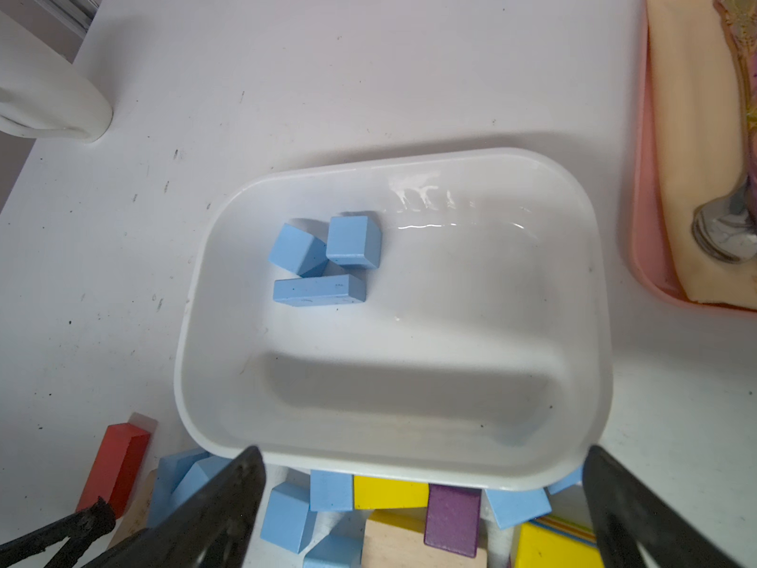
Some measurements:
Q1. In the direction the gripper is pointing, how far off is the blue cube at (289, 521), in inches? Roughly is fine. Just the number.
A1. 2

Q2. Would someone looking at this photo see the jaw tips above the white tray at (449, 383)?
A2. no

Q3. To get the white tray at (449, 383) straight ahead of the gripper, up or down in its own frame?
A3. down

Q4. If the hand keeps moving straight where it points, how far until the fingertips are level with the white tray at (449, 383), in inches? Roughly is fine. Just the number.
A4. 4

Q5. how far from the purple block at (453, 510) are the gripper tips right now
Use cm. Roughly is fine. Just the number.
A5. 11

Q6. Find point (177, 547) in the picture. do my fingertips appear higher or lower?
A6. higher

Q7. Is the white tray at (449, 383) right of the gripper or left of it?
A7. right

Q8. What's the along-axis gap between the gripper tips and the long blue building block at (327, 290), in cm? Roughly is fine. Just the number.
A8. 13

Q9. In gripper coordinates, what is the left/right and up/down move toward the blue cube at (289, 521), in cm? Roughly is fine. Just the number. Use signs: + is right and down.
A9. [-9, 14]

